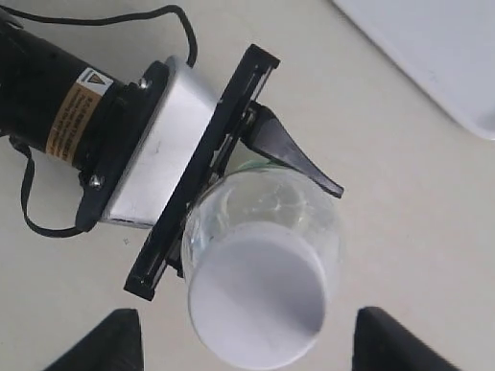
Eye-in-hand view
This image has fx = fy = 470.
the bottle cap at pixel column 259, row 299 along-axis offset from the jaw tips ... 19 millimetres
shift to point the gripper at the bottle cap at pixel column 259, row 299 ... right: 3 millimetres / up: 1 millimetre
